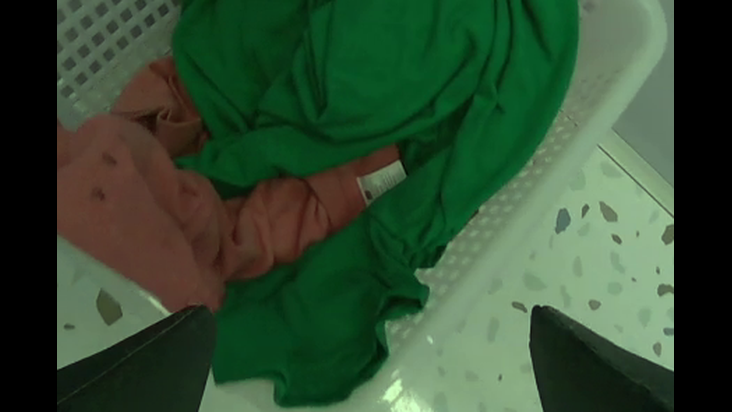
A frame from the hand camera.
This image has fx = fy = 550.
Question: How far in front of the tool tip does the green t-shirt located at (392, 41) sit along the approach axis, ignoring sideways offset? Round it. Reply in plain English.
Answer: The green t-shirt located at (392, 41) lies ahead of the gripper tips, along the gripper axis, by 19cm.

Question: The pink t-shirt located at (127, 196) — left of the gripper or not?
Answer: yes

